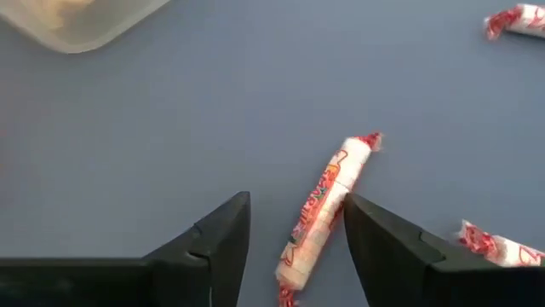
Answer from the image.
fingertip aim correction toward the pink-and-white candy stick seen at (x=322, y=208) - right by 0.9 centimeters / down by 0.3 centimeters
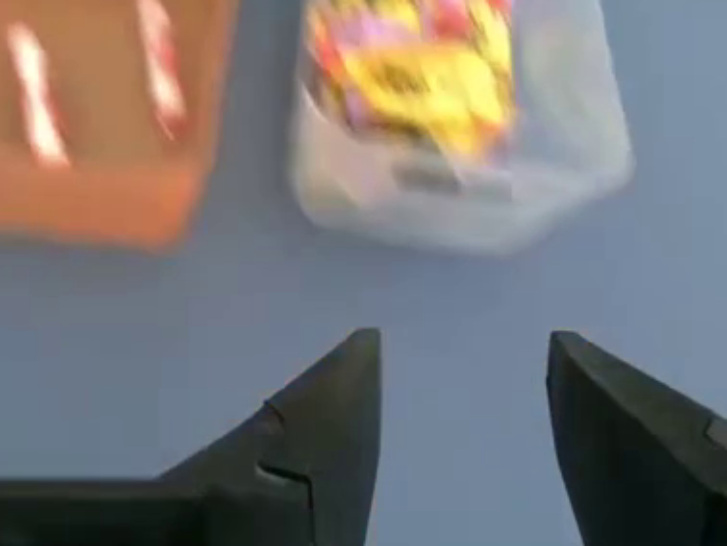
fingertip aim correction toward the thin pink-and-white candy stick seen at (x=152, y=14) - left by 13.9 centimeters / up by 5.5 centimeters
